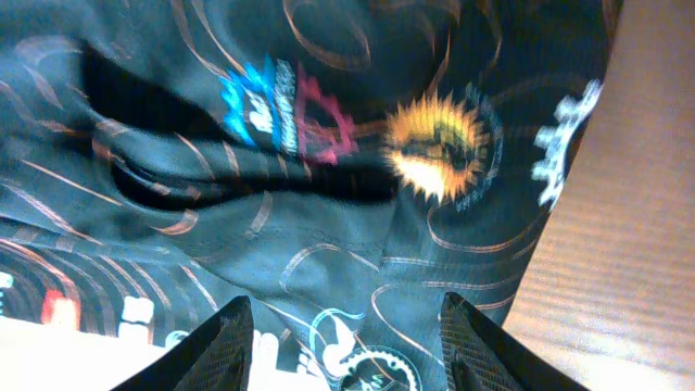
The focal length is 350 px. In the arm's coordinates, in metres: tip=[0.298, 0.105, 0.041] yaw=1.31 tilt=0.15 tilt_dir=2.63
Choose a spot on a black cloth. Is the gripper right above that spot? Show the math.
Black cloth: pixel (203, 188)
Where the gripper would land: (340, 246)
Offset right in the image ≈ -0.054 m
Offset up in the image ≈ 0.023 m
Image right, in the arm's axes = (cos(yaw), sin(yaw)) = (cos(1.31), sin(1.31)) = (0.258, 0.966)
Image up, in the arm's axes = (-sin(yaw), cos(yaw)) = (-0.966, 0.258)
Move = offset right * image right + offset up * image up = -0.054 * (0.258, 0.966) + 0.023 * (-0.966, 0.258) = (-0.036, -0.046) m
Goal = tip + move = (0.298, 0.105) + (-0.036, -0.046) = (0.262, 0.059) m
Distance to move = sqrt((-0.036)^2 + (-0.046)^2) = 0.058 m
Lined up (within 0.02 m)? 0.058 >= 0.02, so no
